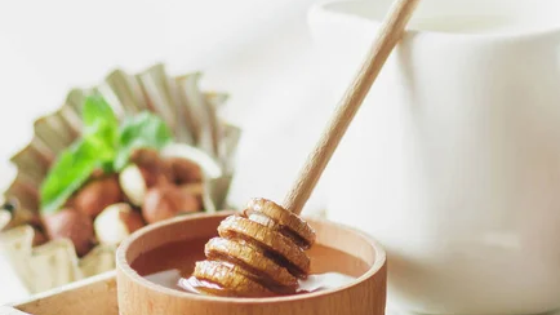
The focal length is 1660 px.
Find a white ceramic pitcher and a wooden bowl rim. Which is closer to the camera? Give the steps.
White ceramic pitcher: pixel (470, 143), depth ~ 55.5 cm
Wooden bowl rim: pixel (240, 301), depth ~ 50.1 cm
Comparison: 50.1 < 55.5
Answer: wooden bowl rim
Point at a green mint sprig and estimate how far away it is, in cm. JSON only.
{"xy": [100, 149], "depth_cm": 75.5}
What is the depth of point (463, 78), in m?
0.547
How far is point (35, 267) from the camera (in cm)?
69.0
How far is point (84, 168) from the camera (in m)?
0.748
